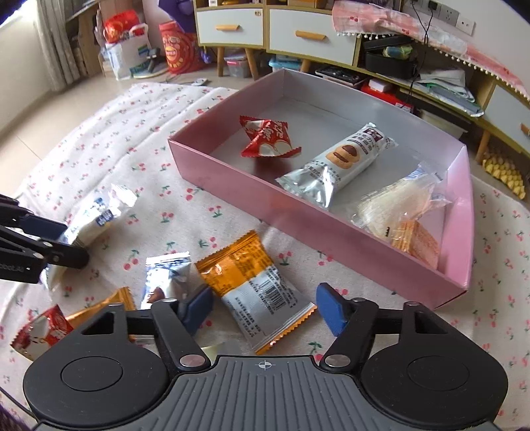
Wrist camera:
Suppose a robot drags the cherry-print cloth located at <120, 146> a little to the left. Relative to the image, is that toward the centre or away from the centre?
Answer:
Away from the centre
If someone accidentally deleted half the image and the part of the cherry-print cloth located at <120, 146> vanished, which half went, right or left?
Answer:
Left
